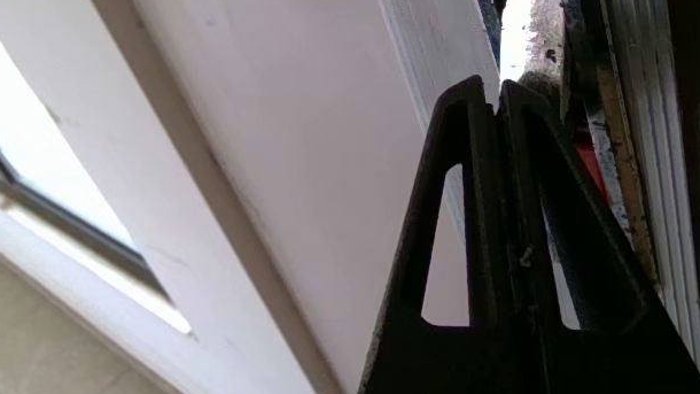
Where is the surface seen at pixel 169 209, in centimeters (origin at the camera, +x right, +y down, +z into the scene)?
(-25.6, 1.5, 110.6)

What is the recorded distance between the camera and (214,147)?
3.061 ft

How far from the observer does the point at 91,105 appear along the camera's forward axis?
3.454 ft

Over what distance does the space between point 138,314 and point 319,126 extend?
1.267 meters

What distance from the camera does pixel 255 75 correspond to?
2.385 ft

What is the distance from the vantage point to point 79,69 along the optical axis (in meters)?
0.989

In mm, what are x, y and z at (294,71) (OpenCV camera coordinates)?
(-48, -112, 662)

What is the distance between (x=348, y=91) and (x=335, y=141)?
0.283 feet

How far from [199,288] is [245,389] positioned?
1.164 ft

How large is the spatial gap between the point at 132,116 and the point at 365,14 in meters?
0.509

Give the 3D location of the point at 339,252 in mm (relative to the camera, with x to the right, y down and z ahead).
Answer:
(-10, 61, 859)

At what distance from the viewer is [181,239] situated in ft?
3.793

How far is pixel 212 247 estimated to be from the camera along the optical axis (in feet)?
3.541

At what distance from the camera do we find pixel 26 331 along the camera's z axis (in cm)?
266.6

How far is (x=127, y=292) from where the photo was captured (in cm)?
178.7

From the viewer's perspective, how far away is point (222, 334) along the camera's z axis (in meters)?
1.374
